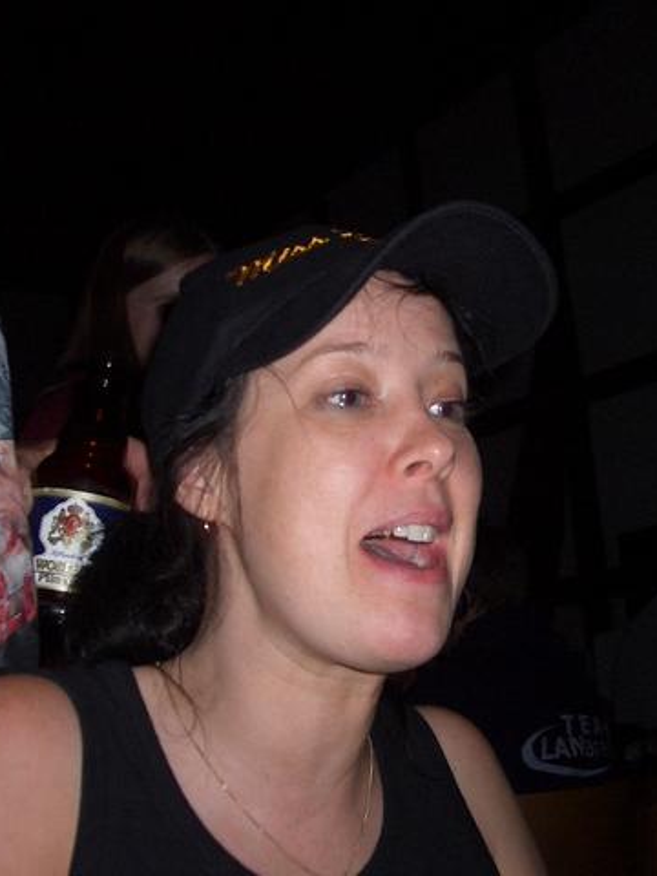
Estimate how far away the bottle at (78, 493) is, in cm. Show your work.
Endpoints: (107, 358), (43, 662)
Actual size: about 20.0 cm
Size in the image = sqrt((107 - 43)^2 + (662 - 358)^2) = 311 px
Focal length: about 1180 px
Depth = focal length * actual size / size in the image = 1180 * 20.0 / 311 = 75.9 cm
